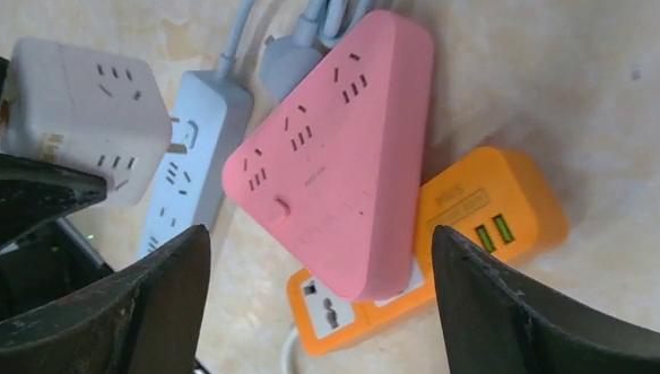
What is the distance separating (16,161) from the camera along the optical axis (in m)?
0.18

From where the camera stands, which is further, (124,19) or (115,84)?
(124,19)

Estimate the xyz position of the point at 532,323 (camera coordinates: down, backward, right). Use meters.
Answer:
(0.022, -0.078, 0.032)

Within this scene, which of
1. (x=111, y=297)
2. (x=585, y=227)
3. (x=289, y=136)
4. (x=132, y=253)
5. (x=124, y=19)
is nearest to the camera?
(x=111, y=297)

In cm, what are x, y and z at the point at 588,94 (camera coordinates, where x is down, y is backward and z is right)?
(-4.1, -21.0, 11.3)

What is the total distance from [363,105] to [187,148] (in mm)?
147

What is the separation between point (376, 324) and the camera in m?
0.25

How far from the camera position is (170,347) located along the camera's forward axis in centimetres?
10.9

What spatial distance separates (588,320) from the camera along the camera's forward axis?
0.262 feet

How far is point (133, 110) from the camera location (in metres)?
0.21

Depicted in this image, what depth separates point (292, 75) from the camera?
26.4cm

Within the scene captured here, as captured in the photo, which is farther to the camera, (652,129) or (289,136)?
(289,136)

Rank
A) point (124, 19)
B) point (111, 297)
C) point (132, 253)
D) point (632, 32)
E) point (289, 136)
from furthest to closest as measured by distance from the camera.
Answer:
point (132, 253), point (124, 19), point (289, 136), point (632, 32), point (111, 297)

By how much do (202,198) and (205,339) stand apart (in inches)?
5.71

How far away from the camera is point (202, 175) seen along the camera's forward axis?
12.66 inches

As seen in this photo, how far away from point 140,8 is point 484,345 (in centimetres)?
34.7

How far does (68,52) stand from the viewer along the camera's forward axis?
0.21 meters

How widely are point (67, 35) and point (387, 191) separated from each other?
34.5cm

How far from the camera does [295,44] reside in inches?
10.07

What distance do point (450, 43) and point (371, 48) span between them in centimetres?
4.3

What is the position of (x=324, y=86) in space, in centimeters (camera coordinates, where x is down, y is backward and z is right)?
(-5.1, -24.4, -0.3)

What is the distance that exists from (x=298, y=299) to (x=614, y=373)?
24.8 cm

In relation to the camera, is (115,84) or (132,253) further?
(132,253)
